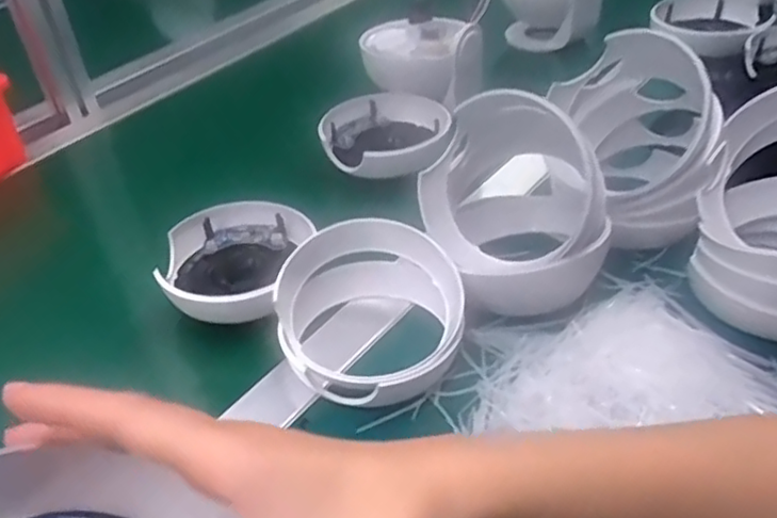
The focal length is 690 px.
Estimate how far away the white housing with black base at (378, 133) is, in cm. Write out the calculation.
Edge pixels: (318, 133), (452, 133)
Physical size ≈ 12.3 cm
Apparent size = 452 - 318 = 134 px
Depth = focal length × physical size / apparent size = 690 × 12.3 / 134 = 63.3 cm
